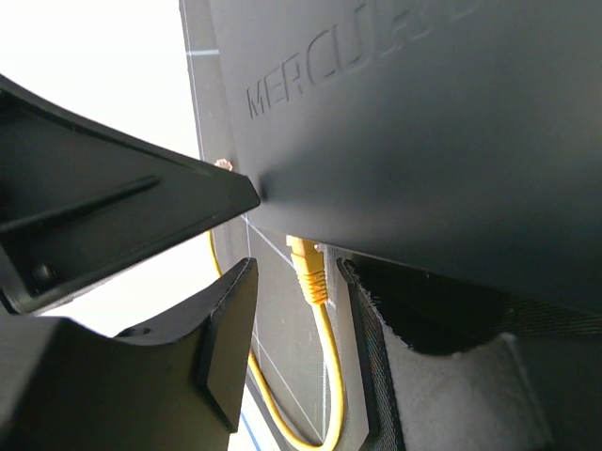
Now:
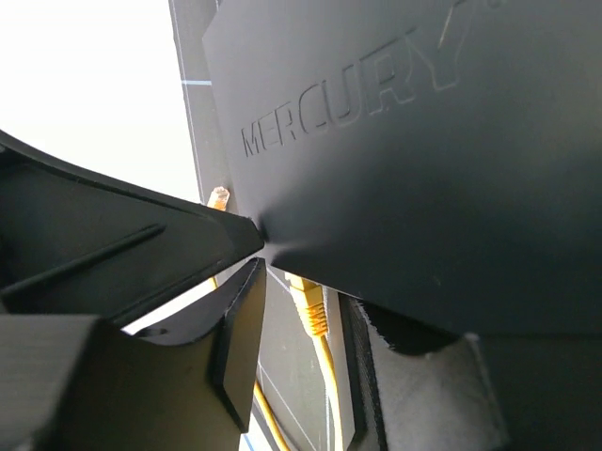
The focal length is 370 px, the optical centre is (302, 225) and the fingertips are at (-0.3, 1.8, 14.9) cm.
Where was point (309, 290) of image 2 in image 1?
[310, 256]
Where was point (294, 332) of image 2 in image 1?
[293, 303]
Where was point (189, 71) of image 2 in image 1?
[194, 41]
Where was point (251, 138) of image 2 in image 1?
[257, 98]
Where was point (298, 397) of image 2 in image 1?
[295, 371]
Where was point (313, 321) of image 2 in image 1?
[313, 289]
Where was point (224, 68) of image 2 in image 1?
[232, 26]
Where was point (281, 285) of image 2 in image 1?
[281, 256]
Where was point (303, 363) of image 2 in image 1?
[301, 334]
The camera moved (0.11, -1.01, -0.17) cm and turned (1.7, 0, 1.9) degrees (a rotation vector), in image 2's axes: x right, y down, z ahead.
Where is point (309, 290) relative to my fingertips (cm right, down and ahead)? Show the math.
In image 1: (310, 256)
Lens distortion: small
With the camera's turn undone = (310, 256) rotated by (-1.7, 0, -1.9) degrees = (311, 267)
Shift in y = 267 - 290 = -23 px
Pixels from centre = 267 - 225 = 42 px
Depth = (focal length · move down - pixels from centre · move ahead) / shift = (370 · (-1.01) - 42 · (-0.17)) / (-23) = (-373.7 - (-7.14)) / (-23) = -366.56 / (-23) = 15.9 cm
Right of the camera = (x - centre x) · depth / focal length = (309 - 302) · 15.9 / 370 = 0.3 cm
Down from the camera = (y - centre y) · depth / focal length = (290 - 225) · 15.9 / 370 = 2.8 cm
From the fingertips = (right, down, depth) - fingertips = (0.3, 2.8, 15.9) - (-0.3, 1.8, 14.9) = (0.6, 1.0, 1.0) cm
Between the fingers? maybe
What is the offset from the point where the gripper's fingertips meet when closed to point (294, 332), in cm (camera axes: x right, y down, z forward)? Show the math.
In image 1: (293, 303)
Lens distortion: small
With the camera's turn undone = (293, 303) rotated by (-1.7, 0, -1.9) degrees = (296, 315)
Shift in y = 315 - 332 = -17 px
Pixels from centre = 315 - 225 = 90 px
Depth = (focal length · move down - pixels from centre · move ahead) / shift = (370 · (-1.01) - 90 · (-0.17)) / (-17) = (-373.7 - (-15.3)) / (-17) = -358.4 / (-17) = 21.1 cm
Right of the camera = (x - centre x) · depth / focal length = (294 - 302) · 21.1 / 370 = -0.5 cm
Down from the camera = (y - centre y) · depth / focal length = (332 - 225) · 21.1 / 370 = 6.1 cm
From the fingertips = (right, down, depth) - fingertips = (-0.5, 6.1, 21.1) - (-0.3, 1.8, 14.9) = (-0.2, 4.3, 6.2) cm
Between the fingers? no
